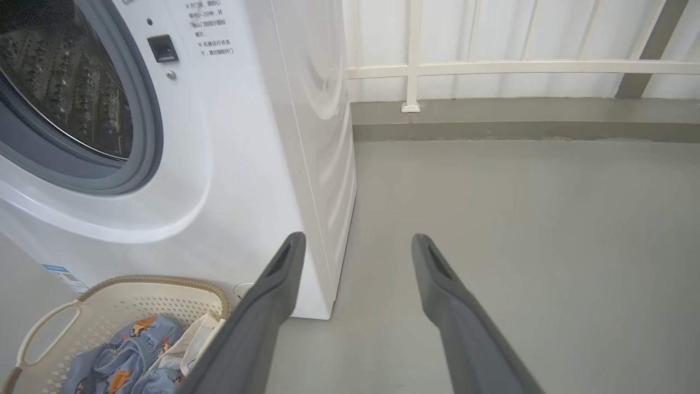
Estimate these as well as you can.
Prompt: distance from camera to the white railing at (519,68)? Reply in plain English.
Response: The distance between the lens and the white railing at (519,68) is 94.9 centimetres.

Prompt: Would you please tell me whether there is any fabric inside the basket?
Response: Yes, there is some fabric inside the basket.

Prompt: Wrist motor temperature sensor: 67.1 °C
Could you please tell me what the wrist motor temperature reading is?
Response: 67.1 °C

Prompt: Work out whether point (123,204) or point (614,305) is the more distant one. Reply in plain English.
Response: Of point (123,204) and point (614,305), the camera is farther from point (614,305).

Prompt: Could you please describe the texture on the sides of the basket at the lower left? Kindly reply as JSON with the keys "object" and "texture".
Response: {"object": "basket", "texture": "perforated with many small holes"}

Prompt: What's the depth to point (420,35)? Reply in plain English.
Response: In camera coordinates, point (420,35) has a depth of 90.8 centimetres.

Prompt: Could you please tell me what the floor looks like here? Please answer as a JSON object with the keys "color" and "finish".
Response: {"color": "grey", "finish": "smooth"}

